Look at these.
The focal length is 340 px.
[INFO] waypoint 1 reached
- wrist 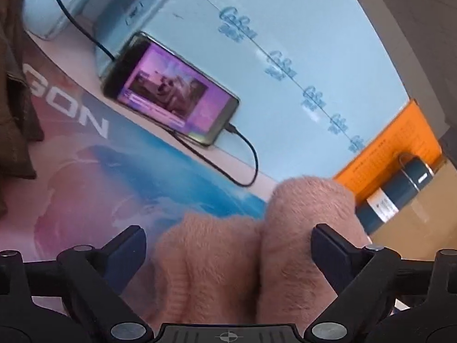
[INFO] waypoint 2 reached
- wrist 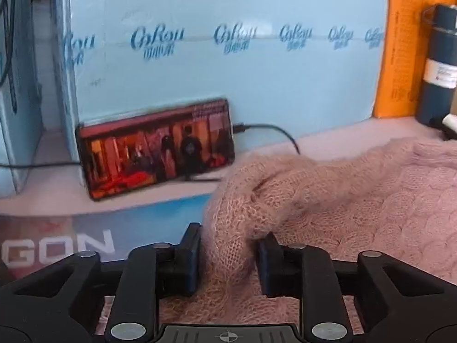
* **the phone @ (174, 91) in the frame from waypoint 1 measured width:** 7.4 cm
